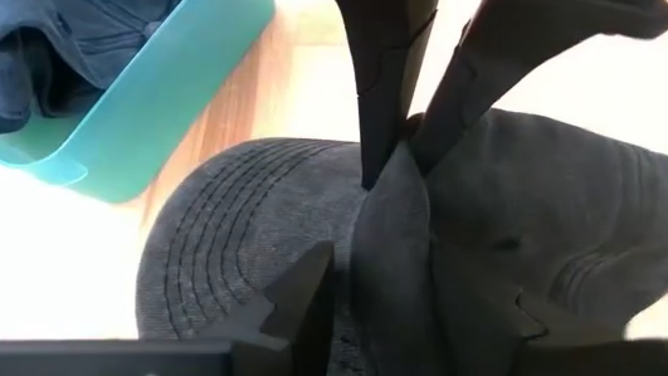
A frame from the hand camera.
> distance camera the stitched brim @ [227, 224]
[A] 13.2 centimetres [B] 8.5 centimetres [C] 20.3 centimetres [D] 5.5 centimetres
[A]
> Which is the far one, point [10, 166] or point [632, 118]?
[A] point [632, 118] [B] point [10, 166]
[A]
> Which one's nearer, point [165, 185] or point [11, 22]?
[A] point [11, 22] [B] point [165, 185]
[A]
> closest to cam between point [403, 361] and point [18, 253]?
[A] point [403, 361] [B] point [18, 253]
[A]
